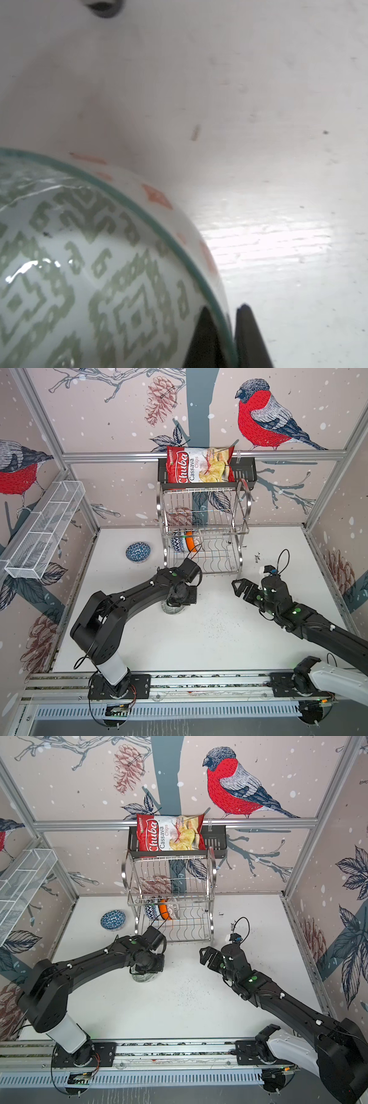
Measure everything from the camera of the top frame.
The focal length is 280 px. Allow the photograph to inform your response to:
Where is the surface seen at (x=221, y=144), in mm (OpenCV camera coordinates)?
(19, -18, 137)

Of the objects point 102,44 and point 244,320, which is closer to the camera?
point 244,320

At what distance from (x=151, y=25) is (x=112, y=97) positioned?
34mm

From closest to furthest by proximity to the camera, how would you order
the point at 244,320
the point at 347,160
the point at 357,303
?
the point at 244,320 < the point at 347,160 < the point at 357,303

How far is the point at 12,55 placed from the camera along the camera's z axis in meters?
0.124

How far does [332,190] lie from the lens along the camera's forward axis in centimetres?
14.6

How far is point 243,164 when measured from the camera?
0.140 metres

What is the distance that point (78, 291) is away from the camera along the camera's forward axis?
127mm

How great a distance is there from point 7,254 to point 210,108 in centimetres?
9.7

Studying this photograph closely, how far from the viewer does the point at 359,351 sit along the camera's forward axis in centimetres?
17.9

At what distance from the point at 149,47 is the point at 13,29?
0.175ft

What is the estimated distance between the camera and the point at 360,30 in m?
0.123

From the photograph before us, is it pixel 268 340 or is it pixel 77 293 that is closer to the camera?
pixel 77 293

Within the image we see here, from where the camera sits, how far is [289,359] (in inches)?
6.96

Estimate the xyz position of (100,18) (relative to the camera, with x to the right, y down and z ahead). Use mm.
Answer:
(-34, -65, 120)

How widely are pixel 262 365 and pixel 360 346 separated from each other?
0.154m

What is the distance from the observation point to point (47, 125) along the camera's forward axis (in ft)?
0.435

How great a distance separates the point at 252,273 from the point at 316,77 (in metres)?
0.103

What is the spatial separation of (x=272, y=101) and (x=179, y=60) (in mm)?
48

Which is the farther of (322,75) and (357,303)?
(357,303)

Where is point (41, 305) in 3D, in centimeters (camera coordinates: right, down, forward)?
(-5.4, 4.3, 12.5)

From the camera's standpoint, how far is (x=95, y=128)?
0.438 feet

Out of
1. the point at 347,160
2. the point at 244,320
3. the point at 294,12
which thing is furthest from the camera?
the point at 347,160
